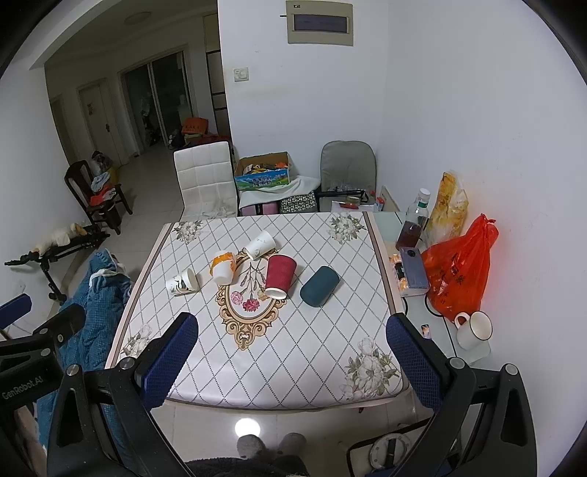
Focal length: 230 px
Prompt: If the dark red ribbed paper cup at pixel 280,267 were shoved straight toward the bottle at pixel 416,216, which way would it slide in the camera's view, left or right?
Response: Right

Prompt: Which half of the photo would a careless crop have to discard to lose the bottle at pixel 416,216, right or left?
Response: Right

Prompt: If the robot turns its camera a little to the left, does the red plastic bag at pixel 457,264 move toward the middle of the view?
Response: No

